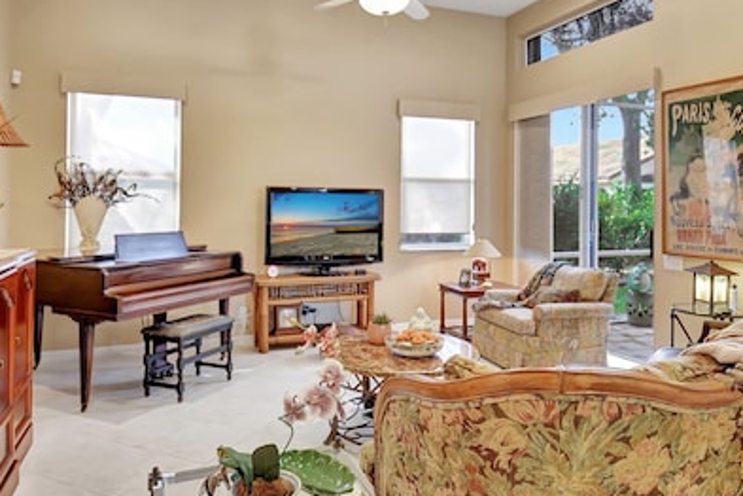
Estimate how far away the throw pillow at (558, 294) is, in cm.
454.7
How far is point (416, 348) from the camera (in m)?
3.09
